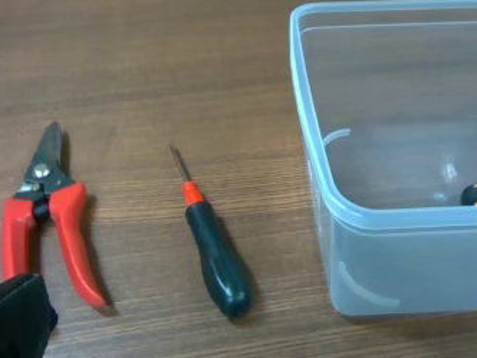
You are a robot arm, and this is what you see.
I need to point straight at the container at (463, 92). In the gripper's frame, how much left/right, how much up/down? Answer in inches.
5.7 in right, 2.3 in down
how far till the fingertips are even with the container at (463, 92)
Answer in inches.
roughly 10.4 in
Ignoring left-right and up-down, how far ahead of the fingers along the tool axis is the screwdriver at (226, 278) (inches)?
roughly 4.6 in
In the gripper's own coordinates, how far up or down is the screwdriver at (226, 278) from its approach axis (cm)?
10.7 cm down
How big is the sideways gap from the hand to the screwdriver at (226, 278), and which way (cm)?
2.5 cm left
